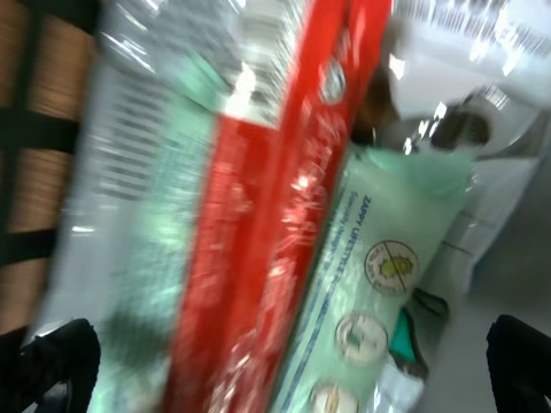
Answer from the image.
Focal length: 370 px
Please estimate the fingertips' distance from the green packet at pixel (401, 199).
My estimate: 1.8 in.
